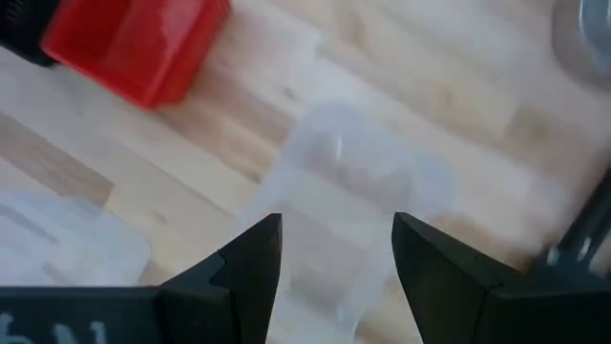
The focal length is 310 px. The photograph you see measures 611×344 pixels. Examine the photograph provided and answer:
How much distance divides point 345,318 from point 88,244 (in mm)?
300

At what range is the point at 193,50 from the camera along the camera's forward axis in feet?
1.027

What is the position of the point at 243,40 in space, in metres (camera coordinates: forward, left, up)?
(0.339, 0.070, 0.146)

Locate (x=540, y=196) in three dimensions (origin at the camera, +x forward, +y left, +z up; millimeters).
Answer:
(326, -246, -23)

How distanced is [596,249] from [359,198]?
0.238 meters

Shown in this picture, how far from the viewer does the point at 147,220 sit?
34.5cm

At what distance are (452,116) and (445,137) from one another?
0.024 metres

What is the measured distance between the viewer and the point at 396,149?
0.332 m

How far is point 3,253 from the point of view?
35.3cm

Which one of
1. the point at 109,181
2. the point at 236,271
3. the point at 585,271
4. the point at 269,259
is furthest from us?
the point at 109,181

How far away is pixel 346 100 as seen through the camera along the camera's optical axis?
0.334m

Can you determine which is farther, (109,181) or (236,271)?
(109,181)

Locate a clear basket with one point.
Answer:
(333, 191)

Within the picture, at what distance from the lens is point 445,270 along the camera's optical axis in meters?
0.068

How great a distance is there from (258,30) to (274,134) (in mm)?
115

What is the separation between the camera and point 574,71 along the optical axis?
314mm

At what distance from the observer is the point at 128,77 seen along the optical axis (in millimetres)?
334

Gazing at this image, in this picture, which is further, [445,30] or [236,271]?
[445,30]
